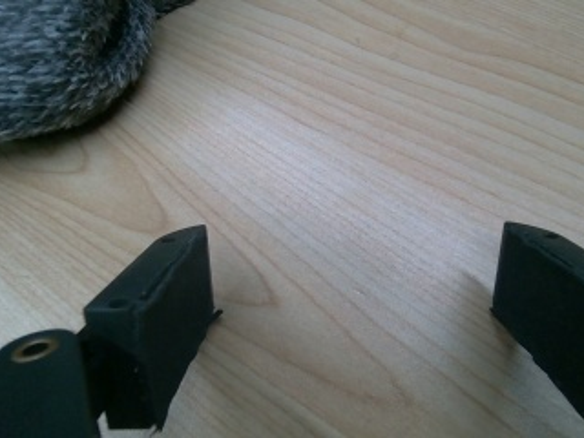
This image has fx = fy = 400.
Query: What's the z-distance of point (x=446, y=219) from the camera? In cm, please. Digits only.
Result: 11.7
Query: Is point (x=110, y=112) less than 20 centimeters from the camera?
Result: Yes
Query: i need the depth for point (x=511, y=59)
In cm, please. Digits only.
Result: 14.7
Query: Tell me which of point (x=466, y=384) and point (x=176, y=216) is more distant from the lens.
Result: point (x=176, y=216)
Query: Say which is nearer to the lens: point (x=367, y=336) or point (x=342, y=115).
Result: point (x=367, y=336)
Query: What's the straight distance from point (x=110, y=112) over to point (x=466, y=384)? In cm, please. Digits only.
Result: 14.4
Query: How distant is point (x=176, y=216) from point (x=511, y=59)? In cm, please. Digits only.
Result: 13.7
